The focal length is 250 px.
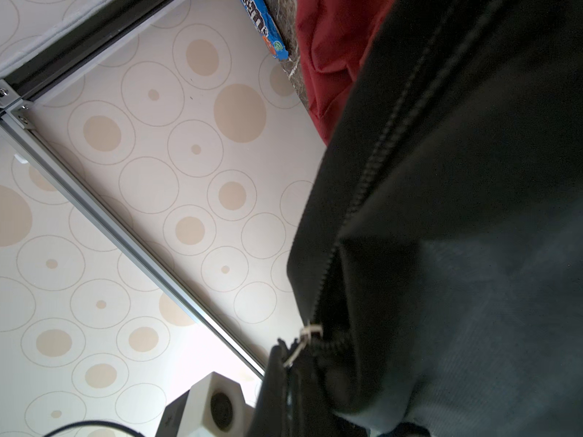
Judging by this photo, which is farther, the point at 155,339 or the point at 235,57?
the point at 155,339

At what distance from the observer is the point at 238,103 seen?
0.486m

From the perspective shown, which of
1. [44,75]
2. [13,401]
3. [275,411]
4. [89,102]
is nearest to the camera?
[275,411]

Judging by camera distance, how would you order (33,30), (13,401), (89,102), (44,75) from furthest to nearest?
1. (13,401)
2. (89,102)
3. (44,75)
4. (33,30)

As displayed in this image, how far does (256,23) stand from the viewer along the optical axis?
364 mm

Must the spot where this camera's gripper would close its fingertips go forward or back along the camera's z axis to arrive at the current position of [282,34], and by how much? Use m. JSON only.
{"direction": "forward", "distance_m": 0.271}

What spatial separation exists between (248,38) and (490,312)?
0.547 metres

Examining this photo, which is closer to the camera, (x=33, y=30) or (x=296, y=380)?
(x=296, y=380)

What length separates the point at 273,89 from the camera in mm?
498

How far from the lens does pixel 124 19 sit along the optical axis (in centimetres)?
38.7

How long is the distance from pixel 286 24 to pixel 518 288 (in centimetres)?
38.9

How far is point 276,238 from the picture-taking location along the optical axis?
1.855ft

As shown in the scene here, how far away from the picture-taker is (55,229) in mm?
440

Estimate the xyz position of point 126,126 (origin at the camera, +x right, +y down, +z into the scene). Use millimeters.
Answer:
(-298, -154, 439)

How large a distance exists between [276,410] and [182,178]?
1.593 ft

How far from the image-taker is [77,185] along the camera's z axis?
413 millimetres

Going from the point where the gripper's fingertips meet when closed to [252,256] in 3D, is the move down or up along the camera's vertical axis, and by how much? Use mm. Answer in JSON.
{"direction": "down", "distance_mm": 30}

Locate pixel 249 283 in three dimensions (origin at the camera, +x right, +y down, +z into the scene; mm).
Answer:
(-98, 141, 569)

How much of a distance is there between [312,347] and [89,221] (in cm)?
53.2

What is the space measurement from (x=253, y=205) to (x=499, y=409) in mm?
484

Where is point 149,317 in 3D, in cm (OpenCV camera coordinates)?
(-30.3, 19.6, 52.0)

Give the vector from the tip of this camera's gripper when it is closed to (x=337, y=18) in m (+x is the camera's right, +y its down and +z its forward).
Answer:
(0.021, -0.136, 0.017)

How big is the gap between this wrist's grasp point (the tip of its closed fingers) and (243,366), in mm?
602

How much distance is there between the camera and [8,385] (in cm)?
47.5

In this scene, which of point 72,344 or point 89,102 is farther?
point 72,344

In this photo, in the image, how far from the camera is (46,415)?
0.508 m

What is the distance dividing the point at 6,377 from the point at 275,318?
1.748 ft
